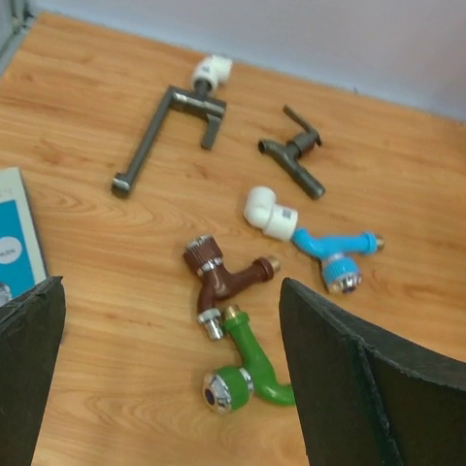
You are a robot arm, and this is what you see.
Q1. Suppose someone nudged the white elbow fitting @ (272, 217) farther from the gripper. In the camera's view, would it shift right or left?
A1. right

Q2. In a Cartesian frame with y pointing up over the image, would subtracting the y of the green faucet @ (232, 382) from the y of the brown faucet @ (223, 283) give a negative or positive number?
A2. positive

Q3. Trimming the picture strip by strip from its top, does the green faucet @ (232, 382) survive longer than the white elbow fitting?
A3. yes

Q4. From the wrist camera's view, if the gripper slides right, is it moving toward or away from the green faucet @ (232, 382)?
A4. toward

